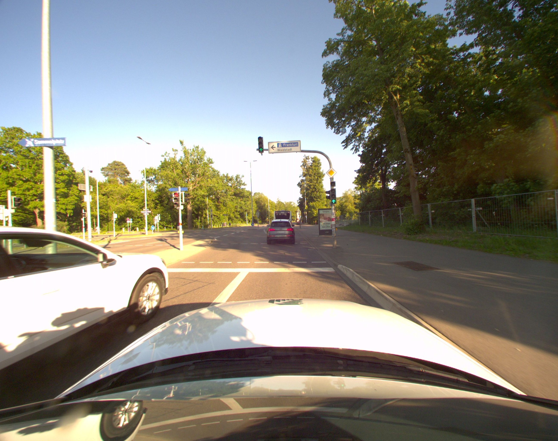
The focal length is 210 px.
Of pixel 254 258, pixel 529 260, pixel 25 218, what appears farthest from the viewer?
pixel 25 218

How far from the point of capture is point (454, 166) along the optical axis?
1454cm

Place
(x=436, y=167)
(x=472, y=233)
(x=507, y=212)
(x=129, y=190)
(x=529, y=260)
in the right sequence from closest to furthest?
(x=529, y=260), (x=472, y=233), (x=507, y=212), (x=436, y=167), (x=129, y=190)

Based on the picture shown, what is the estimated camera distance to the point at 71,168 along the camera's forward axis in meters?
45.2

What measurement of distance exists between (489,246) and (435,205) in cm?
778

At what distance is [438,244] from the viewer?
9214 millimetres

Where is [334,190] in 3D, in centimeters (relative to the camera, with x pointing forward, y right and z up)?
(1093, 270, 149)

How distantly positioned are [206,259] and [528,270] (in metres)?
9.45

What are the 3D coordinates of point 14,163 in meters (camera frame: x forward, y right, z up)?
(38.90, -49.96, 10.24)

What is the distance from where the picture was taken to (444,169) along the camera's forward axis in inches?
576

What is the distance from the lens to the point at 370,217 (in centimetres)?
2511

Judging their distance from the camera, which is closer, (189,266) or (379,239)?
(189,266)

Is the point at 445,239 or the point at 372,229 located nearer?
the point at 445,239

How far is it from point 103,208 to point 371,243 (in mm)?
70049

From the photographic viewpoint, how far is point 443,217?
14609mm

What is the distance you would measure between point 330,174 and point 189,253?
26.9 feet

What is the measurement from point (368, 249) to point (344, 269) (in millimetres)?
4283

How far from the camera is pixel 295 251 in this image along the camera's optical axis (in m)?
10.5

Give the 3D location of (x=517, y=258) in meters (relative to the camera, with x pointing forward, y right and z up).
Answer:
(5.93, 6.66, -1.09)

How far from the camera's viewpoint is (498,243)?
24.8 feet

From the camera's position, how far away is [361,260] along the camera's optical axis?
23.9 feet

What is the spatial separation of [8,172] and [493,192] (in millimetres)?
75206
